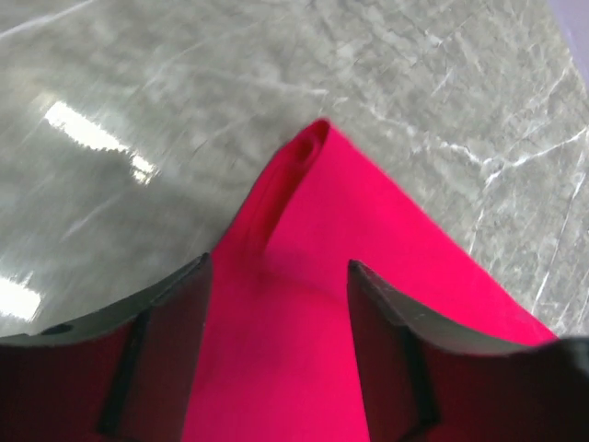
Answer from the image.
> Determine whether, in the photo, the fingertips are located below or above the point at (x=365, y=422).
above
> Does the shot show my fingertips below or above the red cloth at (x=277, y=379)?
above
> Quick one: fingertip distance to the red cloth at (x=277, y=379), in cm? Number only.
10.5
